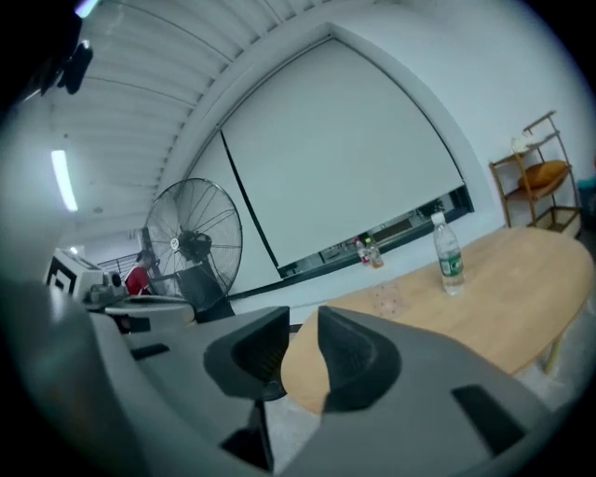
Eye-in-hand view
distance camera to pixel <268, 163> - 4.0 feet.
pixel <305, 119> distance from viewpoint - 3.3 feet.
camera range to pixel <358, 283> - 2.9 feet.
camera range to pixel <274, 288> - 5.3 feet.
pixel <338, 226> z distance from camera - 3.5 feet.
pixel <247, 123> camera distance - 4.0 feet.
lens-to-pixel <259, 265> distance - 4.8 feet.
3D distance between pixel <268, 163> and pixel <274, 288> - 4.4 feet.
